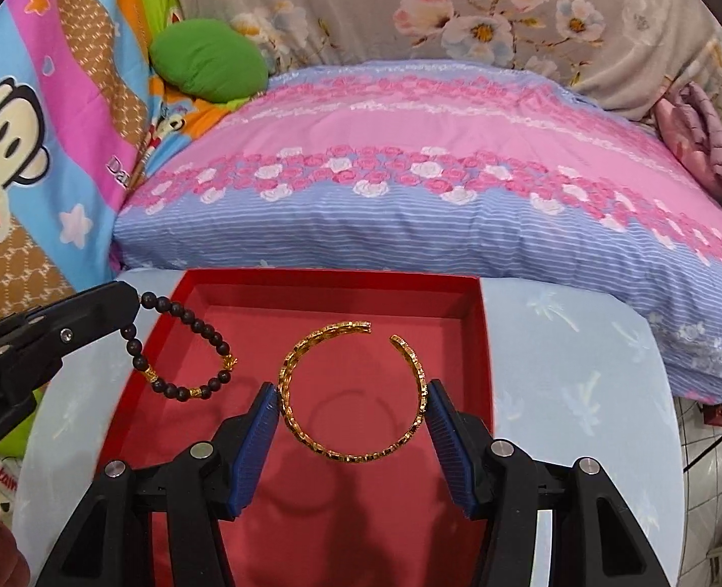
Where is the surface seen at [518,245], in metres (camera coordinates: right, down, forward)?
(0.150, -0.047, 0.270)

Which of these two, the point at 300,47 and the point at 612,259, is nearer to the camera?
the point at 612,259

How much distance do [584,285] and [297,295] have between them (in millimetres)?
282

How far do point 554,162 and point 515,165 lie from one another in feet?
0.26

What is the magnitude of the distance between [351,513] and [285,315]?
0.16m

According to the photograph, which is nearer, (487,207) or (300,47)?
(487,207)

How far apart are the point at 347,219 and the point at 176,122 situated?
516 mm

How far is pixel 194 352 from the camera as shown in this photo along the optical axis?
242mm

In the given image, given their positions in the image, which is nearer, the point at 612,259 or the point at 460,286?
the point at 460,286

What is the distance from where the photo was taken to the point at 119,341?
10.24 inches

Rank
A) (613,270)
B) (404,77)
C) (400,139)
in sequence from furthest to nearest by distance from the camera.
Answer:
(404,77)
(400,139)
(613,270)

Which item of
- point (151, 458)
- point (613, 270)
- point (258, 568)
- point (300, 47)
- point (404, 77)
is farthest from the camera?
point (300, 47)

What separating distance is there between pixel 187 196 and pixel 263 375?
28.3cm

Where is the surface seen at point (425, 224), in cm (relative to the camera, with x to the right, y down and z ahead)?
(6.0, -6.5, 28.4)

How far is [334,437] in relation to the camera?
0.19 m

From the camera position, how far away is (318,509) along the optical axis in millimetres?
157

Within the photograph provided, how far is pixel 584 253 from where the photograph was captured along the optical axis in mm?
254

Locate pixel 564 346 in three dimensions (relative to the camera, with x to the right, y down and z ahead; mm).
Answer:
(165, 40, 212)

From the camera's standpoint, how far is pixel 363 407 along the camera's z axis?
20.1 centimetres

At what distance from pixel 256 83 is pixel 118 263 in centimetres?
59.2

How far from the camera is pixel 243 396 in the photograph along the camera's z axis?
21.3cm

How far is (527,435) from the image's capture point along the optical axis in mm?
173

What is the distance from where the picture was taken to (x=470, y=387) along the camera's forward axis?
191mm
